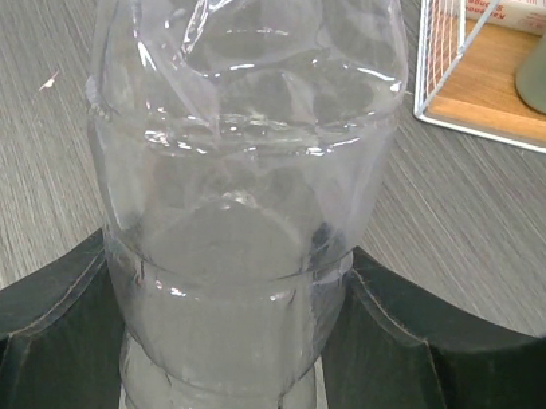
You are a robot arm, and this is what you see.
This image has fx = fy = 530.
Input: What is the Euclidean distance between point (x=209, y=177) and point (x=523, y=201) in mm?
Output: approximately 402 millimetres
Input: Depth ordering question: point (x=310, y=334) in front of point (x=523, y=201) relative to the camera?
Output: yes
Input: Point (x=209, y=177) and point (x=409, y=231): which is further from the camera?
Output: point (x=409, y=231)
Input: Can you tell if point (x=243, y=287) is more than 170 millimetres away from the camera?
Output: no
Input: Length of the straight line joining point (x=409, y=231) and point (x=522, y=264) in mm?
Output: approximately 85 millimetres
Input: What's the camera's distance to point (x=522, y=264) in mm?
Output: approximately 398 millimetres
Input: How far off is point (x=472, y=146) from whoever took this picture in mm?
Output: approximately 438 millimetres
